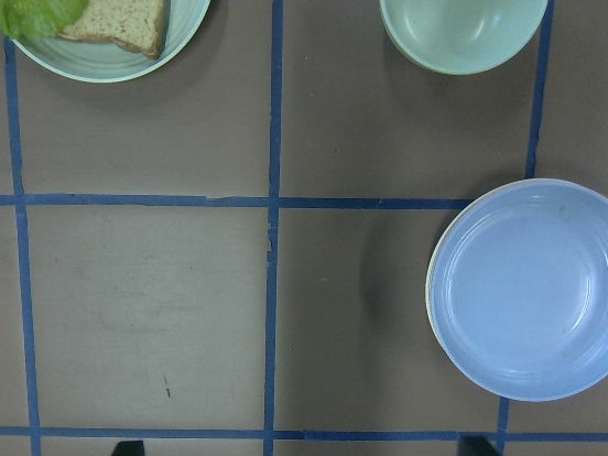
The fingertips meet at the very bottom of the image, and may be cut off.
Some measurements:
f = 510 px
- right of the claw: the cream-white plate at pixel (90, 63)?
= nope
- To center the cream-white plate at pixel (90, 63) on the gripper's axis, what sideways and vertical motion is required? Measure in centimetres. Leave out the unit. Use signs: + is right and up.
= (-16.4, 20.8)
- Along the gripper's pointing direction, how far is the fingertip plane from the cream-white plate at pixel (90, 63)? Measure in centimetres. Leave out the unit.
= 32.3
